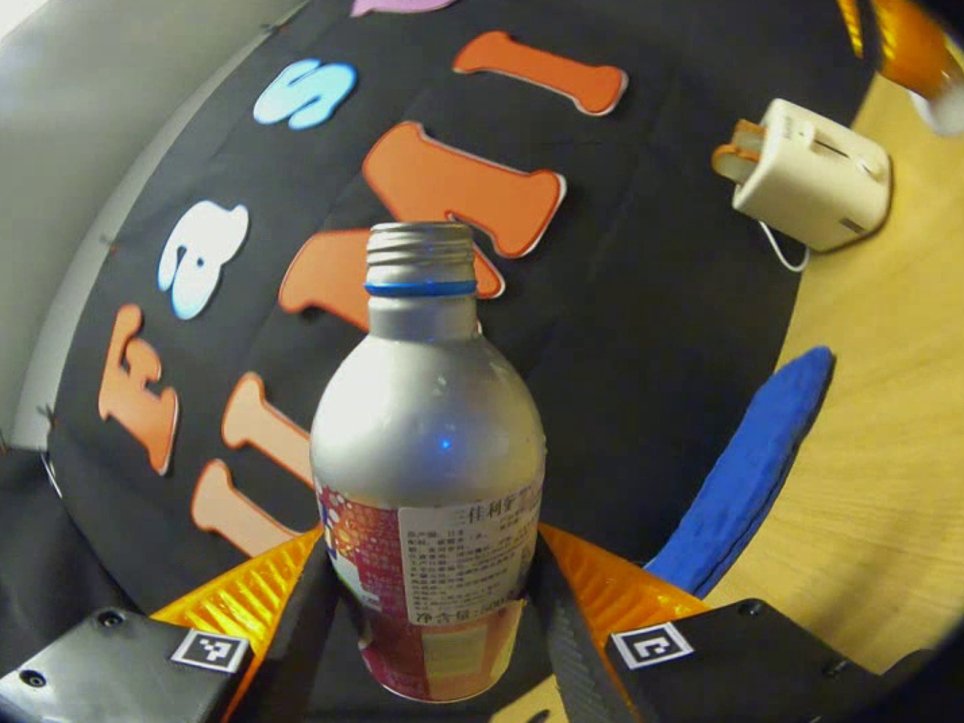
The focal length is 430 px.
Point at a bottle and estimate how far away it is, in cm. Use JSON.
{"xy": [425, 440], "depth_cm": 8.5}
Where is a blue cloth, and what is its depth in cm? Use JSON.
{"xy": [725, 514], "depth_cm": 30.7}
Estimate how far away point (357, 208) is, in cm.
57.3
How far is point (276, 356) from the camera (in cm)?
56.1
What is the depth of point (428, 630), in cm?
9.6
